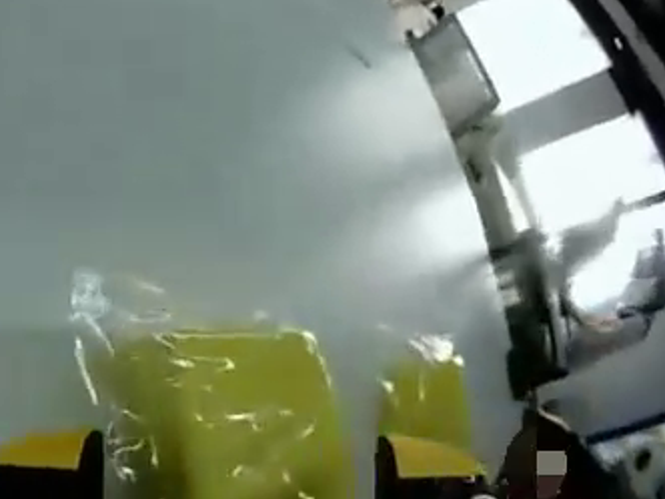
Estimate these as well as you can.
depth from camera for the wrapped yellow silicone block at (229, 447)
That's 12 centimetres.
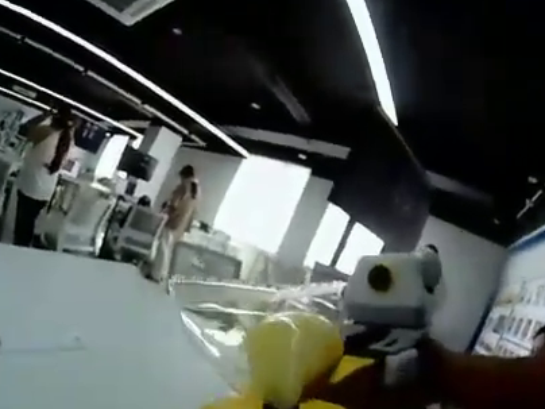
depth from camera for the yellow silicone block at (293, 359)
That's 10 centimetres.
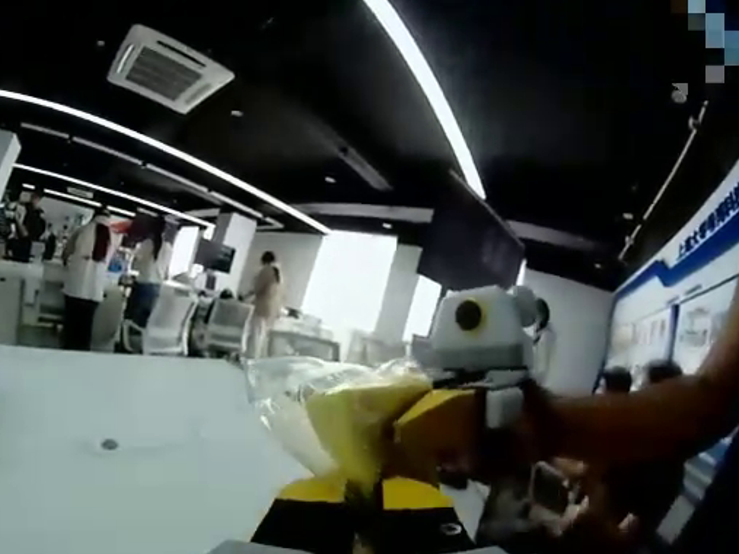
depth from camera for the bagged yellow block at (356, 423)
That's 10 centimetres.
